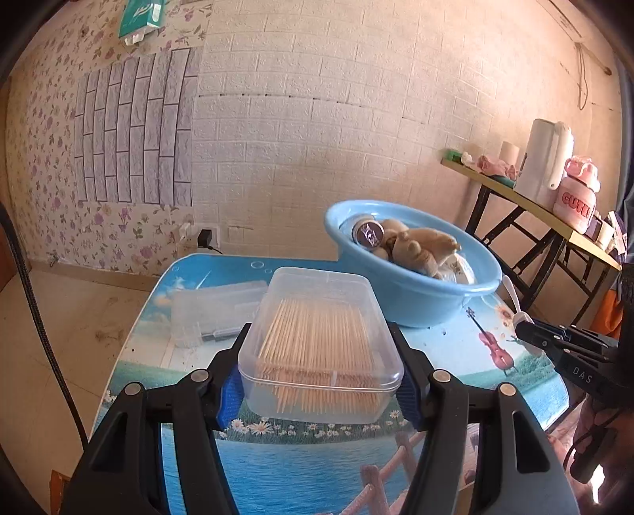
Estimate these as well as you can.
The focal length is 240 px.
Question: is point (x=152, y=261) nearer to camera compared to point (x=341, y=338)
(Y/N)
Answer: N

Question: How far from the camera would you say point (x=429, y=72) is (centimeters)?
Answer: 57

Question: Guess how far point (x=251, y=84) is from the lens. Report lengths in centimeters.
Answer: 58

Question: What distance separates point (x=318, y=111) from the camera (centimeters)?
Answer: 65

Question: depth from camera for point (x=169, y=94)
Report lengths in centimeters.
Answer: 55

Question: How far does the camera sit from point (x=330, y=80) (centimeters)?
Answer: 60

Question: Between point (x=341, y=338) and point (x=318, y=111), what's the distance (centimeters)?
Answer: 75

